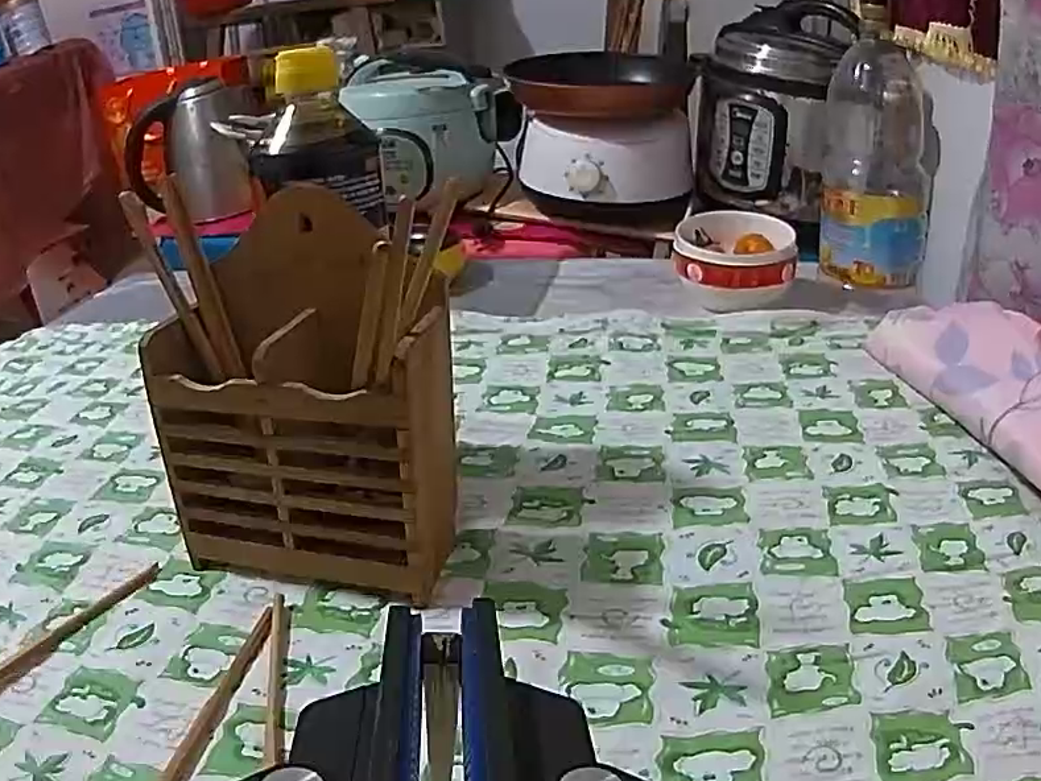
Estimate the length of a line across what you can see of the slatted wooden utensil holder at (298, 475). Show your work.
Real size: about 20.3 cm
Opposite edges: (291, 186), (303, 579)
Apparent size = sqrt((303 - 291)^2 + (579 - 186)^2) = 393 px
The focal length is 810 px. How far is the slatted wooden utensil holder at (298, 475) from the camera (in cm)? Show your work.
Depth = focal length * real size / apparent size = 810 * 20.3 / 393 = 41.8 cm
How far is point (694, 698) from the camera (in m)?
0.329
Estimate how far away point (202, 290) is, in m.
0.421
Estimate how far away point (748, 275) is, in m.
0.689
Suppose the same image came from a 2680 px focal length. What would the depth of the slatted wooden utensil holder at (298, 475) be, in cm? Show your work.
Depth = focal length * real size / apparent size = 2680 * 20.3 / 393 = 138.4 cm
